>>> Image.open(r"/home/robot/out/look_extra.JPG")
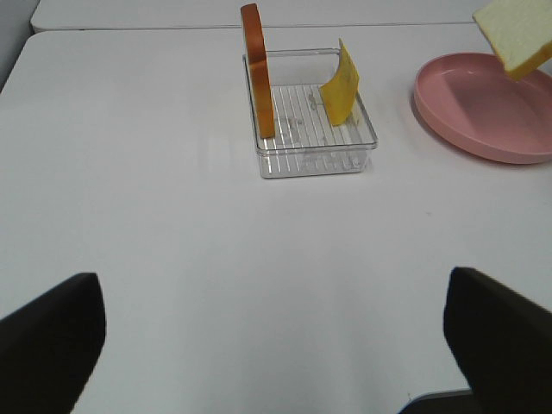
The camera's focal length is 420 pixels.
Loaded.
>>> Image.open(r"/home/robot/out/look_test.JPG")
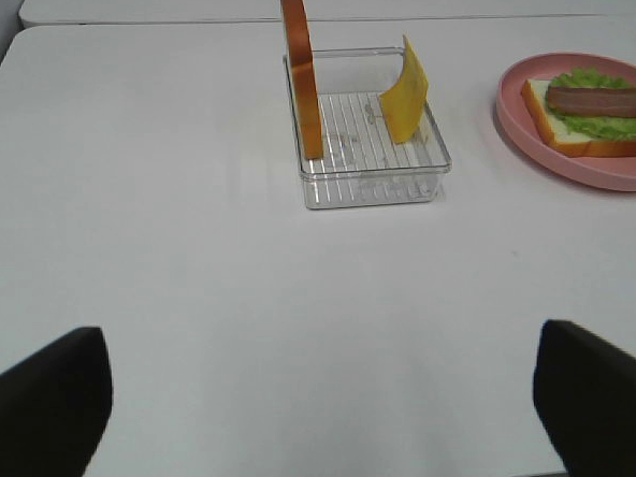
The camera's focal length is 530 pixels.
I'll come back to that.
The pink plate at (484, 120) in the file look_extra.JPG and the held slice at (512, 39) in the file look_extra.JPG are 12.1 cm apart.
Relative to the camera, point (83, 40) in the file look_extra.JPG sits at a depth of 65.1 cm.
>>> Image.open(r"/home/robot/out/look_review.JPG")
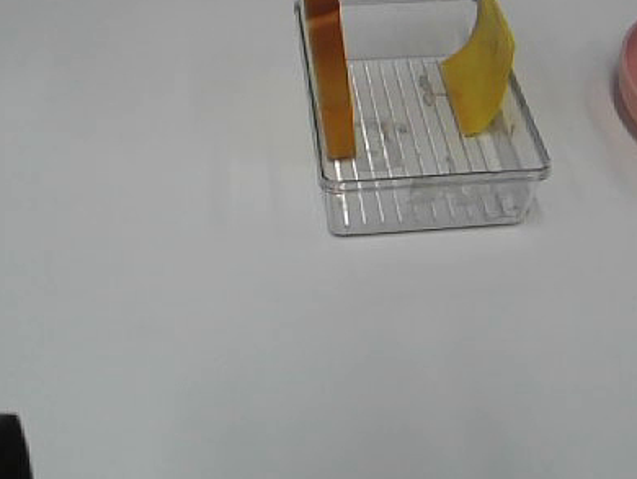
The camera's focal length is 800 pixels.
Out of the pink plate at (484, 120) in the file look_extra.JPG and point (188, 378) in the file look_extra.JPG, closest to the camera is point (188, 378) in the file look_extra.JPG.
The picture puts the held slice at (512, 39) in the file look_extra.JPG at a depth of 45.4 cm.
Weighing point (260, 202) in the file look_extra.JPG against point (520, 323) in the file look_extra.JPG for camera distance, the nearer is point (520, 323) in the file look_extra.JPG.
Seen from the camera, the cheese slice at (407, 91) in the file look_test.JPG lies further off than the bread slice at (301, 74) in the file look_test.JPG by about 8.1 cm.
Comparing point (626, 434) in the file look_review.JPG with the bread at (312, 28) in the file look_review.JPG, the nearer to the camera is point (626, 434) in the file look_review.JPG.
